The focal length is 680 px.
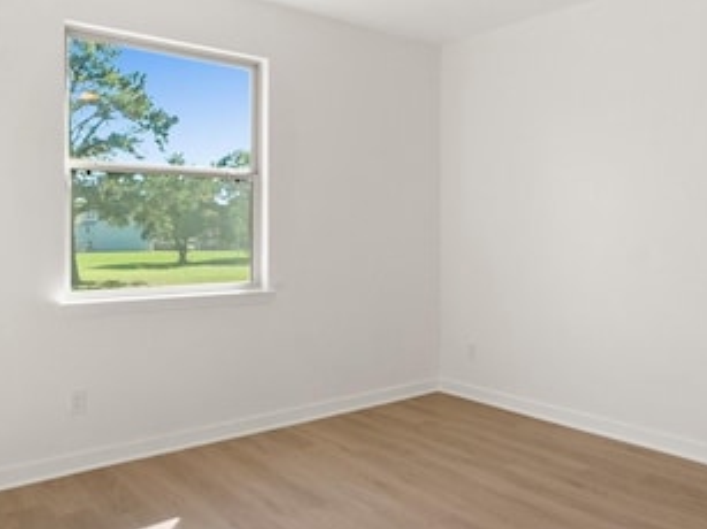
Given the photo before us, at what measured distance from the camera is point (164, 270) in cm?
406

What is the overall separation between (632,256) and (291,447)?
2.27 m

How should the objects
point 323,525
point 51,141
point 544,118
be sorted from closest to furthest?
point 323,525 < point 51,141 < point 544,118

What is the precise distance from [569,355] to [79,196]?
9.94 ft

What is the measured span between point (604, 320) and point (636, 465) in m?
0.88

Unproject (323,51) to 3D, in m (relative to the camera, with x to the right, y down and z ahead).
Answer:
(-0.19, -1.44, 4.49)

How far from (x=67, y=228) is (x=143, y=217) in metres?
0.43

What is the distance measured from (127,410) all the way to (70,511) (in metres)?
0.71

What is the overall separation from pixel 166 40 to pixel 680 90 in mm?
2911

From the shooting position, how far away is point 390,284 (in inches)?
195

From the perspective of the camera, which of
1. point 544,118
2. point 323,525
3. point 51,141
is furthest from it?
point 544,118

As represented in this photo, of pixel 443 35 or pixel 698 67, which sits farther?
pixel 443 35

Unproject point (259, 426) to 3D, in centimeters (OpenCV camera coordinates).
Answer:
(-56, 98, 432)

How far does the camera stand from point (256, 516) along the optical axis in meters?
3.11

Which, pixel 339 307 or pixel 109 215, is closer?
pixel 109 215

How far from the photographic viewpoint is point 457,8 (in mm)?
4175

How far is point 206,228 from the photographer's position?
420 centimetres

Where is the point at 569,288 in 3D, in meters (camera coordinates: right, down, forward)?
(1.40, 0.15, 4.24)

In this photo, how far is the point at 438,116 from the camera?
514cm

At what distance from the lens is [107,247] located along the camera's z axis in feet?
12.6

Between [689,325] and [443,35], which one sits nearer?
[689,325]

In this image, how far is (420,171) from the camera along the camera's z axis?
16.6 feet

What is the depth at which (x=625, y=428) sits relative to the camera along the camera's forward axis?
13.0 ft
